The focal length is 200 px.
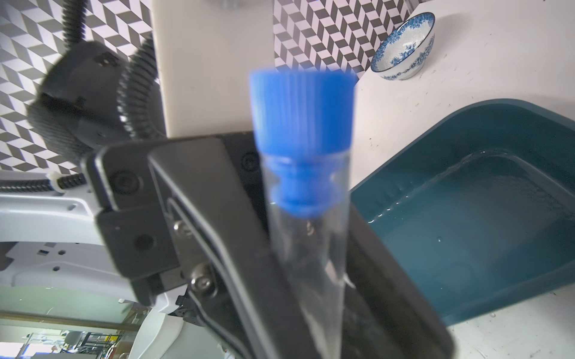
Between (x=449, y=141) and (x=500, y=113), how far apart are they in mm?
51

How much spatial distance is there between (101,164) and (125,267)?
0.112 ft

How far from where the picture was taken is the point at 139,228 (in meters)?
0.07

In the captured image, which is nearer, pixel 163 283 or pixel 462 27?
pixel 163 283

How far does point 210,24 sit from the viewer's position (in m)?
0.07

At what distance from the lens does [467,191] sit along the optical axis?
228 millimetres

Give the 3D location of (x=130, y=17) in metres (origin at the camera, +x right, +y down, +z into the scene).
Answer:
(-0.316, -0.295, 0.375)

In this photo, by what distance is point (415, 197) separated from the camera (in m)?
0.27

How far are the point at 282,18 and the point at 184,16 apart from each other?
49.5 centimetres

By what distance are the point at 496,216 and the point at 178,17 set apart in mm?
283

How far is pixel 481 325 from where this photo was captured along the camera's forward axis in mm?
173

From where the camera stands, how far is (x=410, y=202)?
0.27m

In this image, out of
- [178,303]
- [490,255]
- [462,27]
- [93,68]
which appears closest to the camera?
[93,68]

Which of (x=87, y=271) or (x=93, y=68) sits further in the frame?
(x=87, y=271)

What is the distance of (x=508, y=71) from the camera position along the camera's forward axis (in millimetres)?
263

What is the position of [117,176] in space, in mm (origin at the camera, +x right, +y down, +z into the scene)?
(-56, -3, 62)

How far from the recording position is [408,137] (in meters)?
0.33

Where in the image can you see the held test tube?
[306,217]
